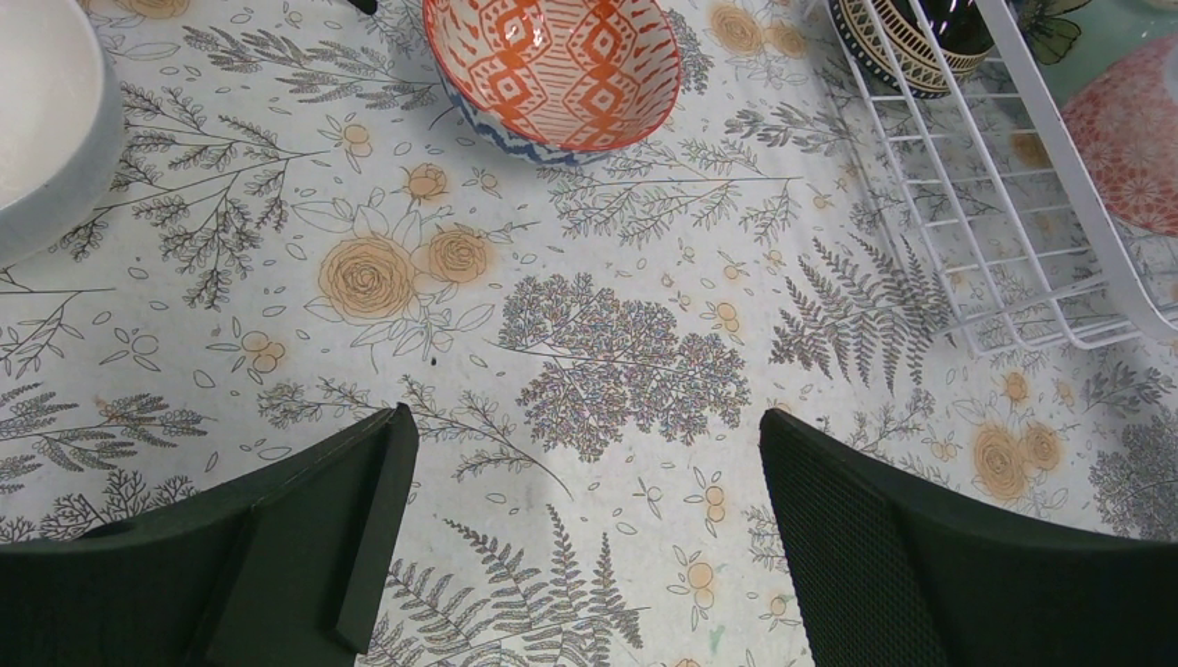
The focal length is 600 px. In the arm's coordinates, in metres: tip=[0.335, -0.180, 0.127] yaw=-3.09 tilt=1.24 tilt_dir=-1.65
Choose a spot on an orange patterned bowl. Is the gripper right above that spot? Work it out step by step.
Orange patterned bowl: pixel (561, 66)
Where the gripper would land: (491, 470)
Error right in the picture ≈ 0.022 m
Error up in the picture ≈ 0.206 m
Picture right, in the arm's axes = (cos(yaw), sin(yaw)) = (cos(-3.09), sin(-3.09)) = (-0.999, -0.052)
Picture up, in the arm's axes = (-sin(yaw), cos(yaw)) = (0.052, -0.999)
Move = error right × picture right + error up × picture up = 0.022 × (-0.999, -0.052) + 0.206 × (0.052, -0.999) = (-0.011, -0.207) m
Target = tip + move = (0.335, -0.180) + (-0.011, -0.207) = (0.324, -0.387) m
Length of the move = √((-0.011)² + (-0.207)²) = 0.207 m
Lined up (within 0.02 m)? 0.207 ≥ 0.02, so no
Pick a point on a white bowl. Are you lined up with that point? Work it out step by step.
White bowl: pixel (59, 84)
Where the gripper would land: (491, 470)
Error right in the picture ≈ -0.157 m
Error up in the picture ≈ 0.108 m
Picture right, in the arm's axes = (cos(yaw), sin(yaw)) = (cos(-3.09), sin(-3.09)) = (-0.999, -0.052)
Picture up, in the arm's axes = (-sin(yaw), cos(yaw)) = (0.052, -0.999)
Move = error right × picture right + error up × picture up = -0.157 × (-0.999, -0.052) + 0.108 × (0.052, -0.999) = (0.162, -0.100) m
Target = tip + move = (0.335, -0.180) + (0.162, -0.100) = (0.497, -0.280) m
Length of the move = √(0.162² + (-0.100)²) = 0.190 m
Lined up (within 0.02 m)? 0.190 ≥ 0.02, so no
